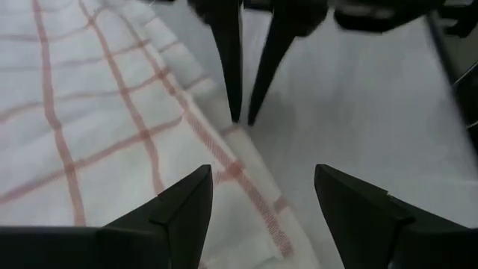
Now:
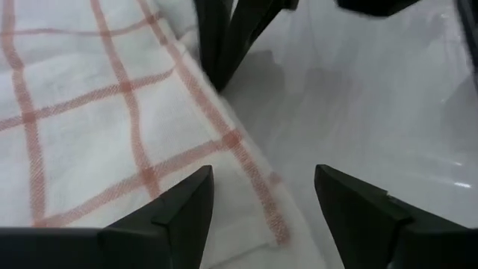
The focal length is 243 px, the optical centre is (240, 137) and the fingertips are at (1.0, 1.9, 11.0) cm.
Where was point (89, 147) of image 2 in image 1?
[119, 188]
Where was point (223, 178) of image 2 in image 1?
[230, 204]
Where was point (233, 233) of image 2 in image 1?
[244, 253]
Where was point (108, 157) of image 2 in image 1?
[134, 195]
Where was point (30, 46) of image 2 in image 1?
[66, 109]
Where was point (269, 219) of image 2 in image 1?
[273, 235]
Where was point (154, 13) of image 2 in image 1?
[163, 69]
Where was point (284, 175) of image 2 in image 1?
[291, 200]
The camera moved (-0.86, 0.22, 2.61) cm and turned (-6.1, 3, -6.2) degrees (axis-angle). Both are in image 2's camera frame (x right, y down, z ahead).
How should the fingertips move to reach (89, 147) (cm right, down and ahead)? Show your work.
Match in image 1: (119, 188)
Lens distortion: small
Corrected for the turn = (119, 188) rotated by (6.1, -3, 6.2) degrees = (101, 148)
Disparity in x = 101 − 89 = 12 px
Pixels from centre = 101 − 240 = -139 px
Depth = (focal length × move right − pixels from centre × move ahead) ÷ disparity = (243 × (-0.86) − (-139) × 2.61) ÷ 12 = (-208.98 − (-362.79)) ÷ 12 = 153.81 ÷ 12 = 12.8 cm
Right of the camera ≈ -8.1 cm
Down from the camera ≈ 0.6 cm
Offset = (right, down, depth) − fingertips = (-8.1, 0.6, 12.8) − (1.0, 1.9, 11.0) = (-9.1, -1.3, 1.8) cm
Between the fingers? no
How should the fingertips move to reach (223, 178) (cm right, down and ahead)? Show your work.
Match in image 1: (230, 204)
Lens distortion: small, but there's too little parallax to triangulate reliably
Estimated depth ≈ 12.6 cm
Right of the camera = (x − centre x) × depth ÷ focal length = (223 − 240) × 12.6 ÷ 243 = -0.9 cm
Down from the camera = (y − centre y) × depth ÷ focal length = (178 − 137) × 12.6 ÷ 243 = 2.1 cm
Offset = (right, down, depth) − fingertips = (-0.9, 2.1, 12.6) − (1.0, 1.9, 11.0) = (-1.9, 0.2, 1.6) cm
Between the fingers? maybe
